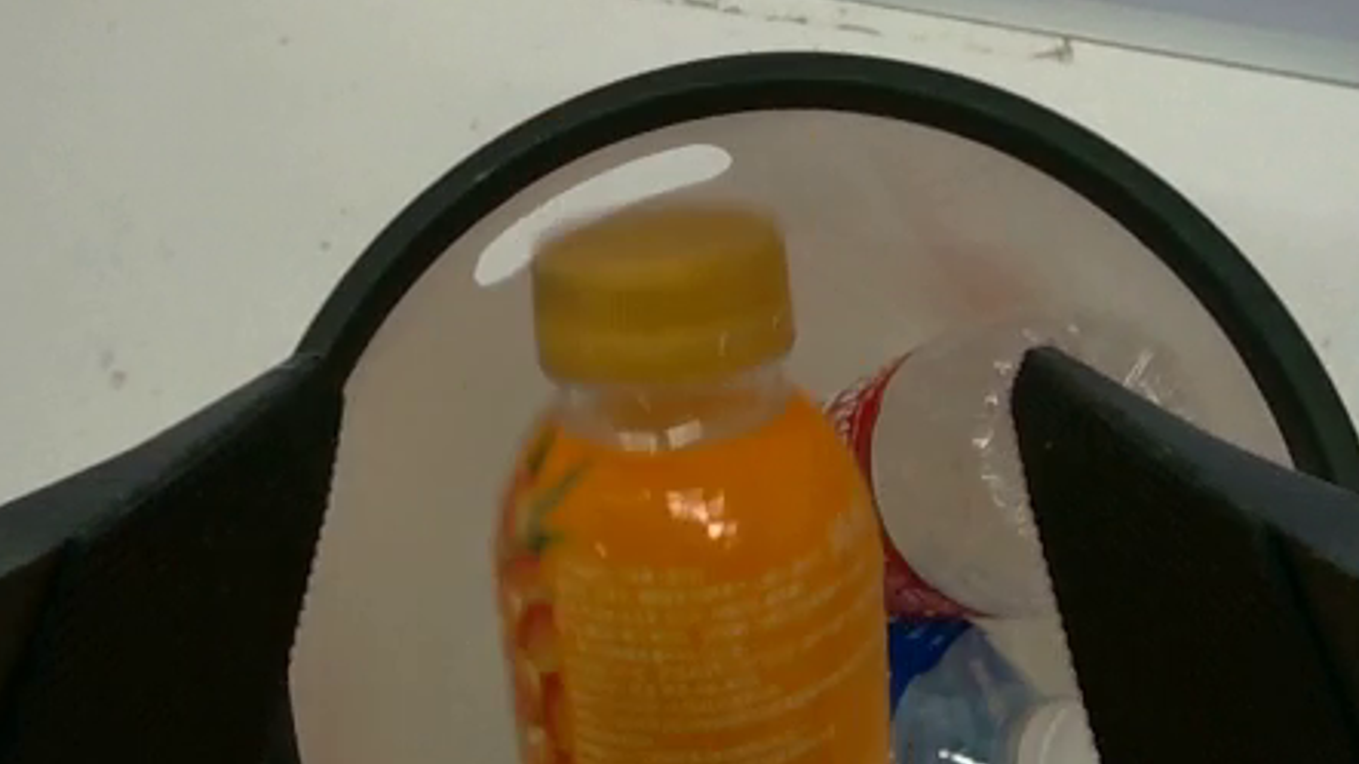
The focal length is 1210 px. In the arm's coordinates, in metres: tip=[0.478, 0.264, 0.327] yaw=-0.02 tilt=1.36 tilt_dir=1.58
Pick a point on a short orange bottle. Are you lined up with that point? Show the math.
Short orange bottle: at (685, 547)
Spot straight below the gripper: (689, 403)
Gap right in the picture ≈ 0.000 m
Gap up in the picture ≈ -0.019 m
Picture right, in the arm's axes = (cos(yaw), sin(yaw)) = (cos(-0.02), sin(-0.02)) = (1.000, -0.020)
Picture up, in the arm's axes = (-sin(yaw), cos(yaw)) = (0.020, 1.000)
Move = gap right · picture right + gap up · picture up = 0.000 · (1.000, -0.020) + (-0.019) · (0.020, 1.000) = (0.000, -0.019) m
Target = tip + move = (0.478, 0.264) + (0.000, -0.019) = (0.478, 0.245) m
Distance to move = √(0.000² + (-0.019)²) = 0.019 m
Lined up (within 0.02 m)? 0.019 < 0.02, so yes
